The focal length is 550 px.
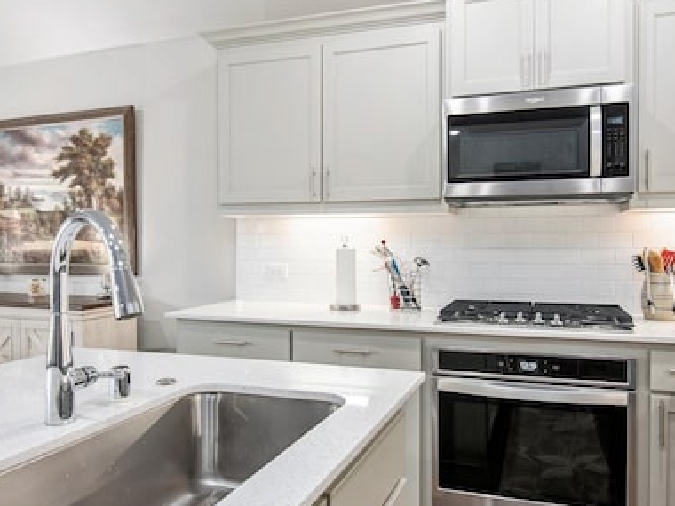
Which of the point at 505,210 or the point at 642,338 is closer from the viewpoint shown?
the point at 642,338

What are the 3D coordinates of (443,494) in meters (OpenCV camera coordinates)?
(0.45, 1.01, 2.31)

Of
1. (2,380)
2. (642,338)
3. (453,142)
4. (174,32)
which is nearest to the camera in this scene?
(2,380)

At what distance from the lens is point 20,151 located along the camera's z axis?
3872 millimetres

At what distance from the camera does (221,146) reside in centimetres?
293

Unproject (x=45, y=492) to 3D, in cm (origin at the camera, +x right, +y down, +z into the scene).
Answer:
(-52, 42, 101)

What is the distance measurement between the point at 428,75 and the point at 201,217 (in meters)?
1.64

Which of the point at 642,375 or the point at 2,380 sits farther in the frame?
the point at 642,375

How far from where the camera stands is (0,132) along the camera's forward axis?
3.93m

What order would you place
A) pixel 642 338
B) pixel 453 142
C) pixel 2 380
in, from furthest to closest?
pixel 453 142
pixel 642 338
pixel 2 380

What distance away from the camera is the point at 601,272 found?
8.45 ft

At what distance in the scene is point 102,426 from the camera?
3.68 ft

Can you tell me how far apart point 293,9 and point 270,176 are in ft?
3.22

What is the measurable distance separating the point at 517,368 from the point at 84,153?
9.89 ft

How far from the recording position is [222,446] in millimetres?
1346

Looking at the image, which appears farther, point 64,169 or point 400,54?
point 64,169

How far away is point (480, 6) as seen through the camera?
231cm

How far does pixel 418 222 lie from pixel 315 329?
2.66 ft

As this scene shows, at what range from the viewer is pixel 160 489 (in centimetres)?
124

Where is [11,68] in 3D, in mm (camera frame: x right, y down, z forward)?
(-2304, -1315, 3912)

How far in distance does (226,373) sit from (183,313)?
1.33 meters

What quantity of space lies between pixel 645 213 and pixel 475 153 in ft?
2.93

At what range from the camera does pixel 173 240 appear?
345cm
